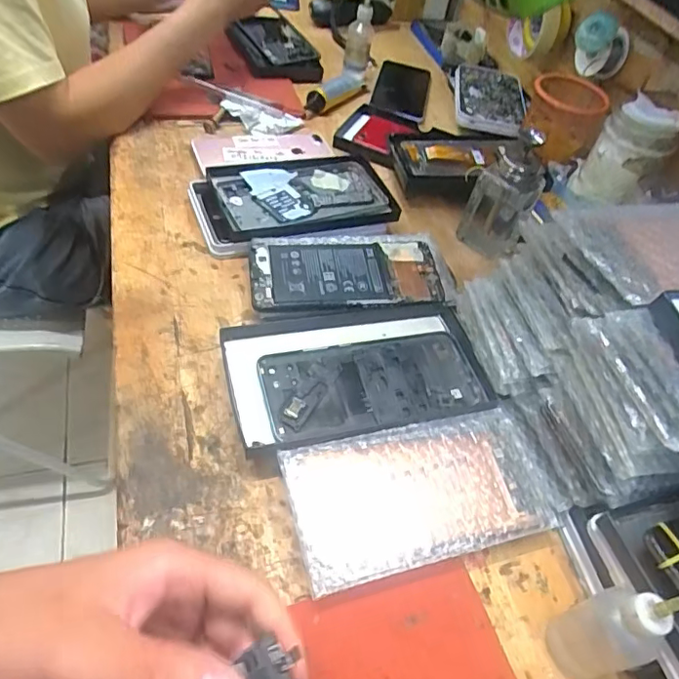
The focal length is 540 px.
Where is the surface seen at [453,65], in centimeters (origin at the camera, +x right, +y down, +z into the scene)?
(16.0, -38.4, 76.5)

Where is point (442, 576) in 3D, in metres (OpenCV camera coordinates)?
(0.064, 0.147, 0.338)

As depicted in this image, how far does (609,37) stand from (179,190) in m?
0.480

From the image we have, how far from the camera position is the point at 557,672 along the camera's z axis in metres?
0.322

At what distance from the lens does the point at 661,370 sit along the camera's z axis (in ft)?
0.955

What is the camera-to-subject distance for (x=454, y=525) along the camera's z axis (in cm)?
34.3

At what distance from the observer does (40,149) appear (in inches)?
22.58

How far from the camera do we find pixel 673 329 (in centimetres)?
30.1

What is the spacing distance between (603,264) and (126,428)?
327 mm

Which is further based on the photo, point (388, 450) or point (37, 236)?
point (37, 236)

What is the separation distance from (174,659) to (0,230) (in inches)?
23.89

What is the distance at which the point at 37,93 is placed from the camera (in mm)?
489

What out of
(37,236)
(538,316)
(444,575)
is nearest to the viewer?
(444,575)

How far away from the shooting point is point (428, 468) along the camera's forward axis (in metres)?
0.364

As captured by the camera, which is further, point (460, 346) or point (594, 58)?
point (594, 58)

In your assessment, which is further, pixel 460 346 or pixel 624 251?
pixel 460 346

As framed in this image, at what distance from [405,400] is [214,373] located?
14.6 cm

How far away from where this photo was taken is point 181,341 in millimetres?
430

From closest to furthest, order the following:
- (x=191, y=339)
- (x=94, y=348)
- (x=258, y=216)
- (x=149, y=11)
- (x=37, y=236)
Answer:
(x=191, y=339)
(x=258, y=216)
(x=37, y=236)
(x=149, y=11)
(x=94, y=348)

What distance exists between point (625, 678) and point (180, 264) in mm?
438

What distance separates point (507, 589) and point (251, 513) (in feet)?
0.563

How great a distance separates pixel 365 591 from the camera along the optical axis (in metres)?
0.330

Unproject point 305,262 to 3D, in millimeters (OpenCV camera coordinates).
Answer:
(-29, -65, 463)
